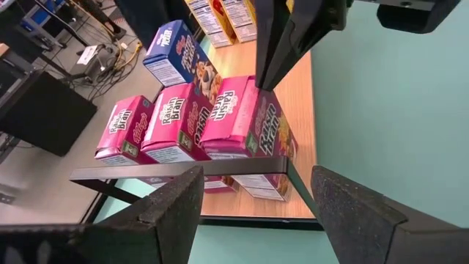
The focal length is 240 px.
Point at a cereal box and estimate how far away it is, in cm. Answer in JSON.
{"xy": [248, 132], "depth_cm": 17.2}
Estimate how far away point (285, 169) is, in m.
0.131
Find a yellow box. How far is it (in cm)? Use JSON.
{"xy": [207, 10], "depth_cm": 39.6}
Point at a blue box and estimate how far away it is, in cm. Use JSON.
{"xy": [176, 61], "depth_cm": 29.9}
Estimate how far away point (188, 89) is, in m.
0.229
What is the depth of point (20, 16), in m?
2.590
